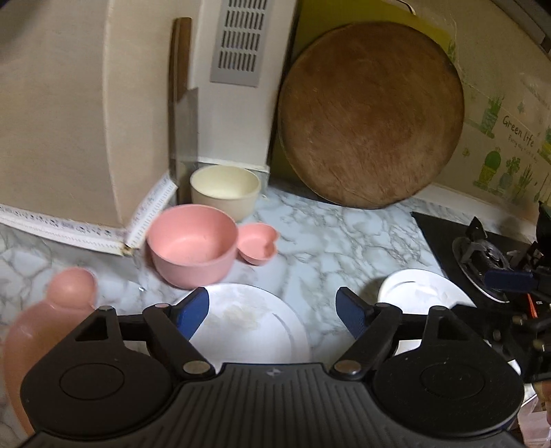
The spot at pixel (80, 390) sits 4.0cm from the camera.
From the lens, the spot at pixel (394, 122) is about 39.9cm away.
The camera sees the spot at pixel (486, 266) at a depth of 39.3cm.
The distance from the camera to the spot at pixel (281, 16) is 30.1cm.
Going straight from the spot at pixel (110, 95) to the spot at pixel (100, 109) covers 1.5cm.
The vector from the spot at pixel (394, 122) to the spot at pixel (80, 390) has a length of 50.5cm.
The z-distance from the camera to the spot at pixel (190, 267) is 26.1cm.
